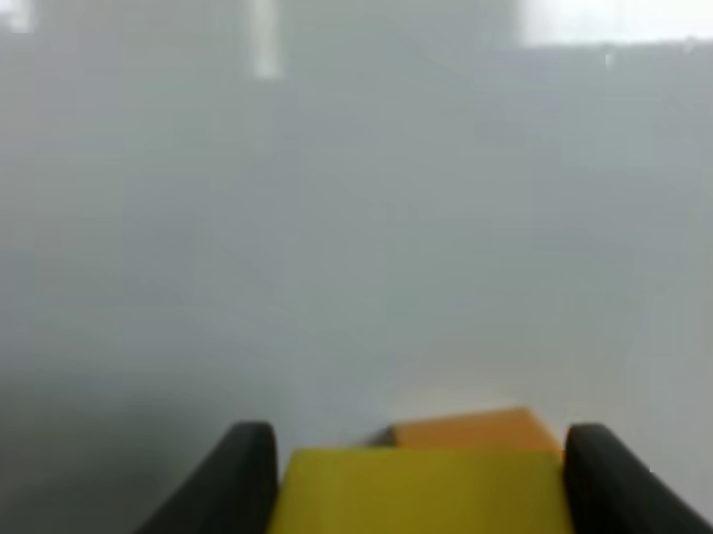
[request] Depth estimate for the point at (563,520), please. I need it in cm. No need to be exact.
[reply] Approximately 11 cm.
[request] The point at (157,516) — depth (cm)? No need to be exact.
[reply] I'd estimate 9 cm.
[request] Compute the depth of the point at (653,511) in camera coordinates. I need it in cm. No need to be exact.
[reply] I'd say 9 cm.
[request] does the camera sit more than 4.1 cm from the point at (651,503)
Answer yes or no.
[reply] yes
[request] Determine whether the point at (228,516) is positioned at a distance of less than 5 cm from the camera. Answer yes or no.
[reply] no
